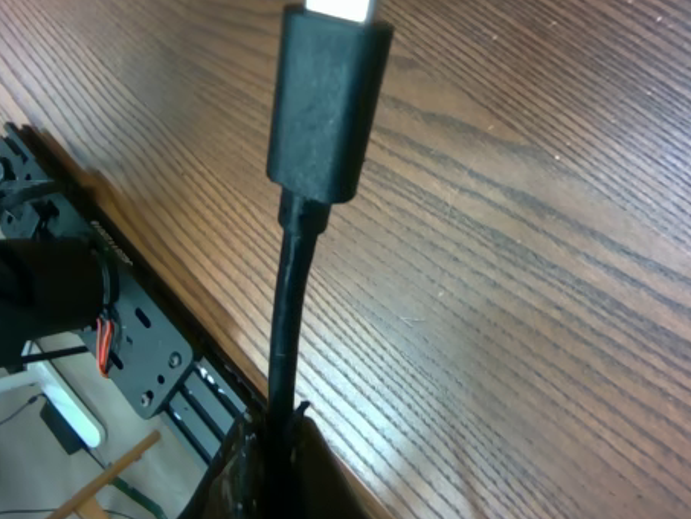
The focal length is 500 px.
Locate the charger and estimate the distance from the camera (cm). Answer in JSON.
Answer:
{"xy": [330, 109], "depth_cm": 7.5}

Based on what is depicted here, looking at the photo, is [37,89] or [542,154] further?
[37,89]

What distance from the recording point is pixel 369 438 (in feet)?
0.924

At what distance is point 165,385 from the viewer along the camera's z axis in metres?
0.301

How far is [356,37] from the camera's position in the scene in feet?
0.231

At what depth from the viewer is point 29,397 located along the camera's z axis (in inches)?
66.71

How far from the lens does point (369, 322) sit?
0.908 feet

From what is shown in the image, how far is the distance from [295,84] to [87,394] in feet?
5.822

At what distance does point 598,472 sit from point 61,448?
1848mm

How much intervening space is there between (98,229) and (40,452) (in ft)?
5.988

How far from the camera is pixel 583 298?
0.237 m

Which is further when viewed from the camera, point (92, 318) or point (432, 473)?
point (92, 318)

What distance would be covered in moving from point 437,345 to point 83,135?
0.295m

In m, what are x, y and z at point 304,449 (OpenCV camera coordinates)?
(-0.006, 0.029, 0.075)

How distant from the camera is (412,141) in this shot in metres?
0.260

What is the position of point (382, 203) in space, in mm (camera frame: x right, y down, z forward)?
(19, -30, 269)

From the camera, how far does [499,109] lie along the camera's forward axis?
0.244m

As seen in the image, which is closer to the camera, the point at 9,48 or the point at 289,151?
the point at 289,151
